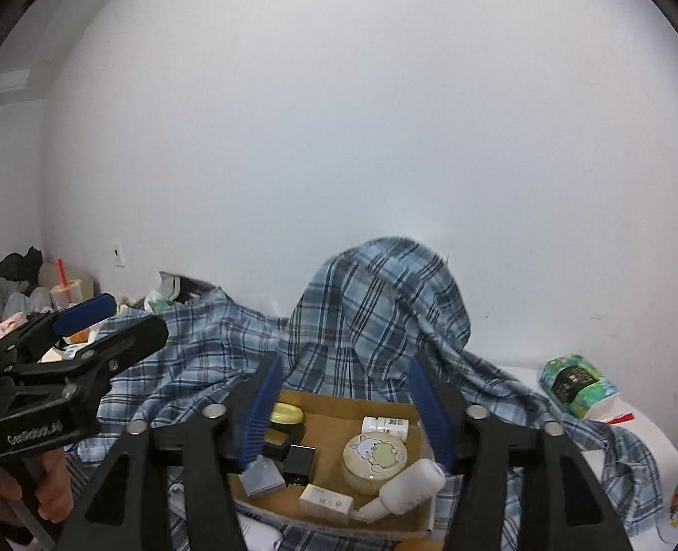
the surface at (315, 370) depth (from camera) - 39.2 centimeters
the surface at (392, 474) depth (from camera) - 21.9 centimeters
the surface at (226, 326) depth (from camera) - 44.2 centimeters
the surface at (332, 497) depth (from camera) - 19.6 centimeters
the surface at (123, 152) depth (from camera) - 64.2 centimeters
